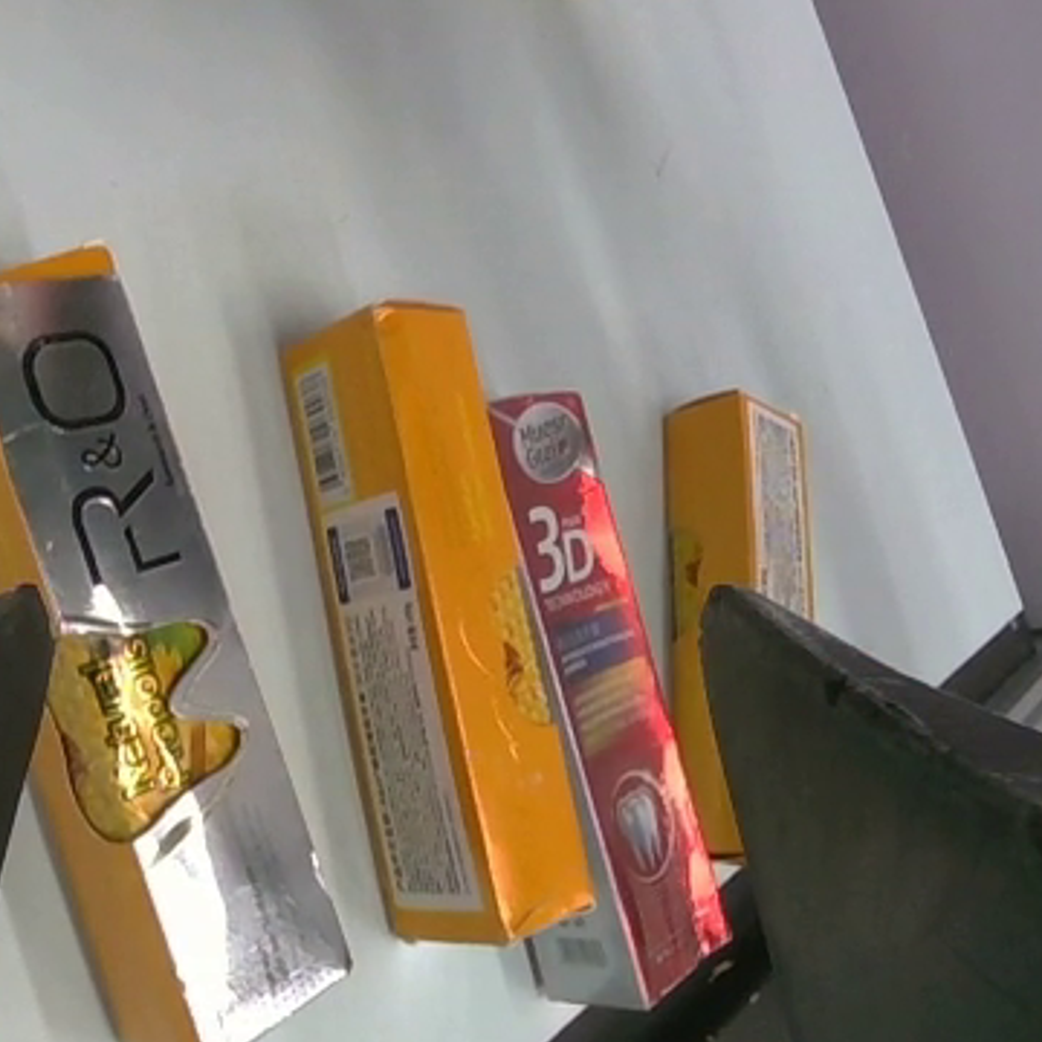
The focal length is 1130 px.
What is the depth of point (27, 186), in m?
0.32
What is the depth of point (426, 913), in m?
0.33
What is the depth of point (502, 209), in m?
0.46
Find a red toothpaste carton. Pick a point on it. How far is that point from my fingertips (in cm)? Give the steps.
Where the fingertips would meet: pixel (369, 615), depth ~ 14.9 cm
Red toothpaste carton: pixel (652, 921), depth ~ 35.8 cm
Ahead = object depth - fingertip depth = 35.8 - 14.9 = 20.9 cm
Right of the fingertips ~ 8.8 cm
Down from the fingertips ~ 12.3 cm
Total distance = sqrt(ahead**2 + right**2 + down**2) = sqrt(20.9**2 + 8.8**2 + 12.3**2) = 25.8 cm
